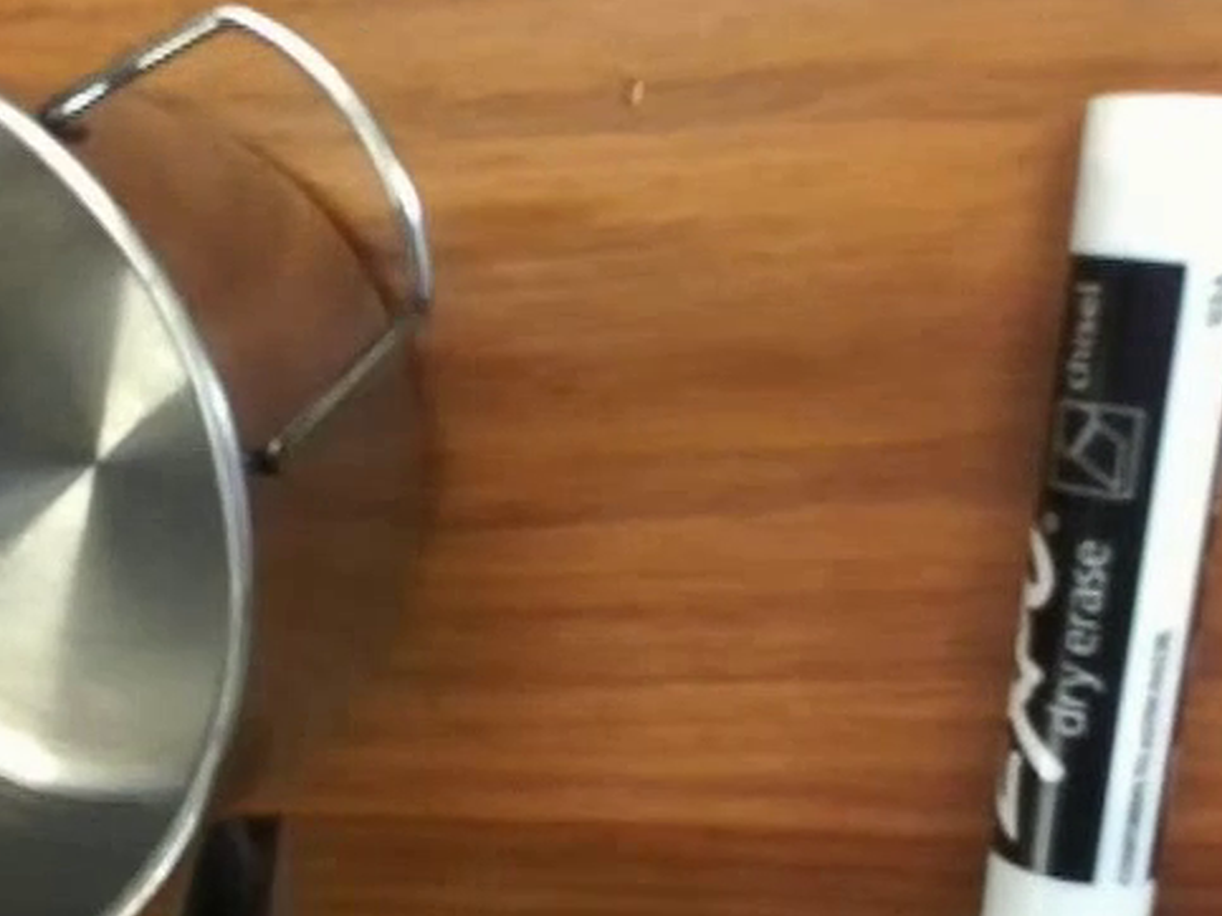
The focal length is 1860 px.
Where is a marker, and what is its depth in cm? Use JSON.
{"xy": [1177, 150], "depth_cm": 18.2}
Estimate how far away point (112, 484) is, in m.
0.240
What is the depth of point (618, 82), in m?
0.212
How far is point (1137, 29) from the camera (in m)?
0.196
